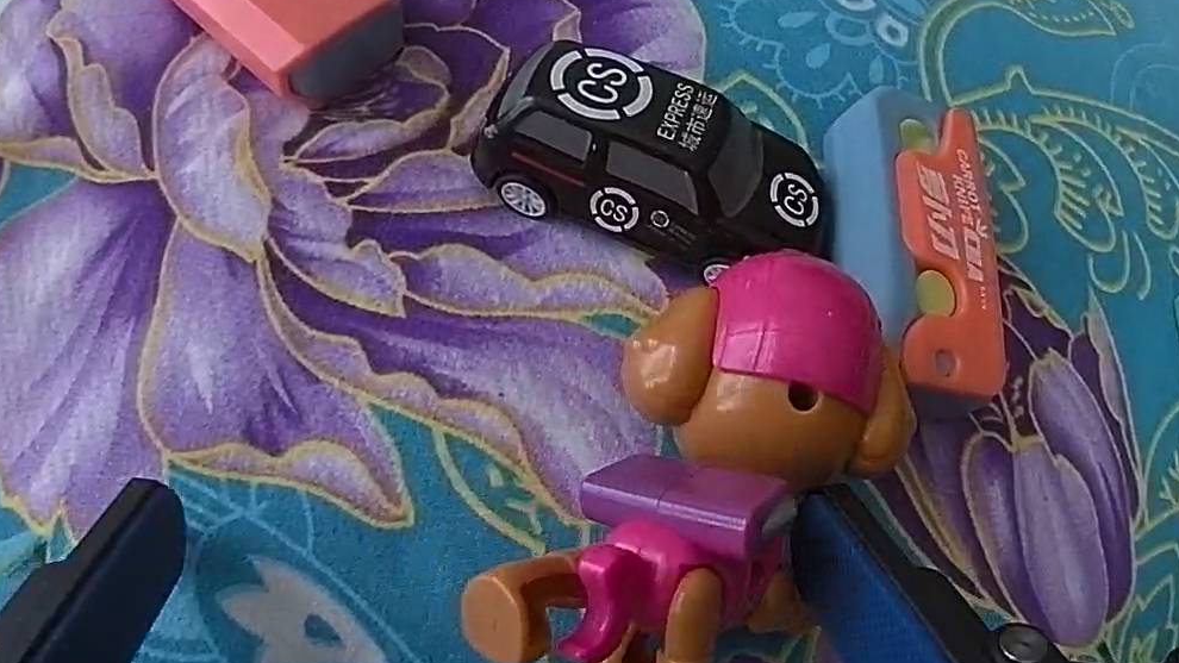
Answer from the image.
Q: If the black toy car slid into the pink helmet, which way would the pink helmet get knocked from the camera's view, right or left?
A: right
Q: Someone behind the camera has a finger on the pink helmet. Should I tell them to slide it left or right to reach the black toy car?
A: left
